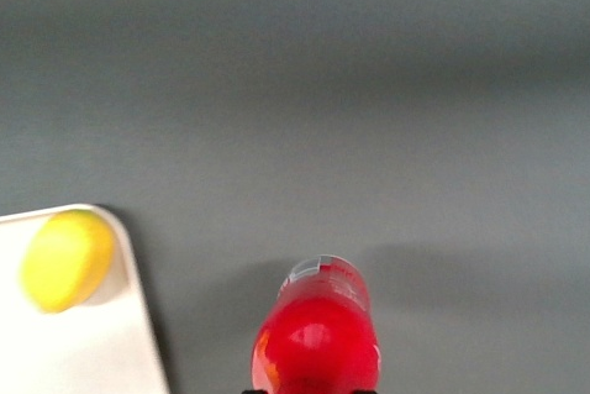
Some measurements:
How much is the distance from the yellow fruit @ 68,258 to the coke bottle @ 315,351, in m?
About 0.24 metres, straight-line.
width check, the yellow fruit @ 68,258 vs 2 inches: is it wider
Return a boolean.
True
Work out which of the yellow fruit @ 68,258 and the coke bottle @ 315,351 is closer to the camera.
That would be the coke bottle.
